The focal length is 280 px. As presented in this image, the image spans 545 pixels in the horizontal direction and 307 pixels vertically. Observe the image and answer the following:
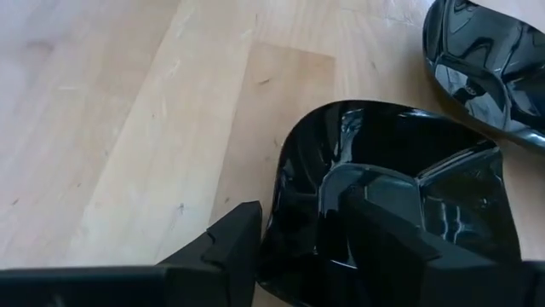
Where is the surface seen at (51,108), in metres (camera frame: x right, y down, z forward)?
(-0.095, -0.020, 0.116)

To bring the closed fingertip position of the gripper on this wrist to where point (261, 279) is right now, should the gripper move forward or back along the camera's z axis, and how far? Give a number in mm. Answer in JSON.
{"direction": "back", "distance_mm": 24}

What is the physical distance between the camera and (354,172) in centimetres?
10.5

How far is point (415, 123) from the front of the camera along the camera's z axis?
0.363ft

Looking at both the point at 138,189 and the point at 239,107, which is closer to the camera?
the point at 138,189

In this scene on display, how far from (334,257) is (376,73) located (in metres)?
0.109

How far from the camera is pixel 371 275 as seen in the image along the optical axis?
0.268ft

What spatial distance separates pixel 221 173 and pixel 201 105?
3.5 centimetres

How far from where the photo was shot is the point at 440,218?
0.330ft

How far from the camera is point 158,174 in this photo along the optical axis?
0.361ft

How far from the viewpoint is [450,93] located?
0.133 metres

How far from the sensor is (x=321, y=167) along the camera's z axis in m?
0.101

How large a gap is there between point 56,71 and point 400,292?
0.523ft

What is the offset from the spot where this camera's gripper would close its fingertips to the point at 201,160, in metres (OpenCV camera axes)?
(-0.041, -0.017, 0.005)

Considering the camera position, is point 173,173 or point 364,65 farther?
point 364,65

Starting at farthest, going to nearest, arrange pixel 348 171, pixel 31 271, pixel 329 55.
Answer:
pixel 329 55
pixel 348 171
pixel 31 271

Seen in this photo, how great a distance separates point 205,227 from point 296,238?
36 millimetres

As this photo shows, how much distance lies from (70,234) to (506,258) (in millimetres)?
150

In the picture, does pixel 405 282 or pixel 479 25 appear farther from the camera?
pixel 479 25

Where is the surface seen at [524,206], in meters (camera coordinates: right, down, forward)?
(0.116, 0.023, 0.126)

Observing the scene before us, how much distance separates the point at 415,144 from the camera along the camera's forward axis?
110mm

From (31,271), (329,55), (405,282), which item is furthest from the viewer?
(329,55)

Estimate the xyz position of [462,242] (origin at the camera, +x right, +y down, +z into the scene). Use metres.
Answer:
(0.066, 0.030, 0.096)

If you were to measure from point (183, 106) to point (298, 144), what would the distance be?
2.34 inches

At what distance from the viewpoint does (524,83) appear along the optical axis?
13.7cm

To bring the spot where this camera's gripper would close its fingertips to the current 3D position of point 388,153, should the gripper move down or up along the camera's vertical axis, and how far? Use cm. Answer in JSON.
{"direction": "up", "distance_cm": 2.0}

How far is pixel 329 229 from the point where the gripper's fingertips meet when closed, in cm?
2.1
